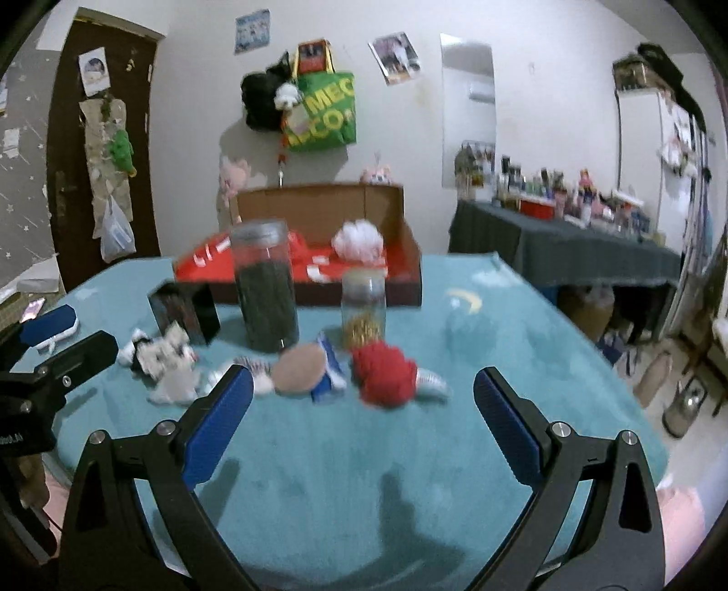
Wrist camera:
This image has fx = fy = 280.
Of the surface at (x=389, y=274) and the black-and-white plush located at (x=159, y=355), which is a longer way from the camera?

the surface at (x=389, y=274)

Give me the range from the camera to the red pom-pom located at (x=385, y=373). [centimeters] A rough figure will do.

21 cm

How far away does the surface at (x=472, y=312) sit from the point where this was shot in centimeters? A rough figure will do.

34 cm

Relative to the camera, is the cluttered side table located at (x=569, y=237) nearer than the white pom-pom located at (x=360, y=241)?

no

